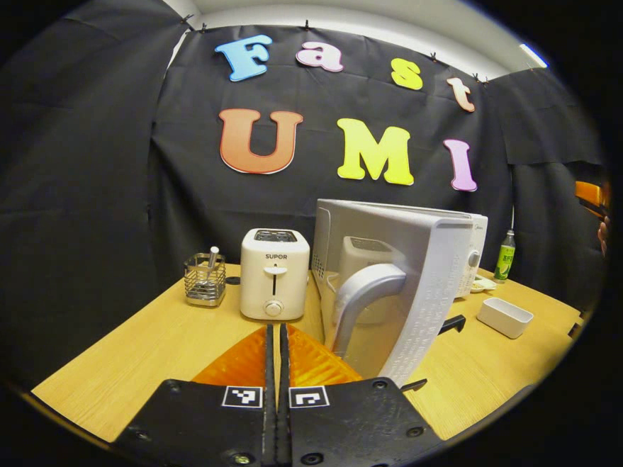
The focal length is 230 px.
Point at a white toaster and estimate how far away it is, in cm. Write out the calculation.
Position in the image: (275, 248)
Opposite edges: (241, 272), (308, 275)
Size in the image = sqrt((308 - 241)^2 + (275 - 272)^2) = 67 px
Real size ≈ 11.5 cm
Depth = focal length * real size / size in the image = 230 * 11.5 / 67 = 39.5 cm
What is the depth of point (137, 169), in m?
0.635
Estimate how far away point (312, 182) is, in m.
0.785
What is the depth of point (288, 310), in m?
0.387
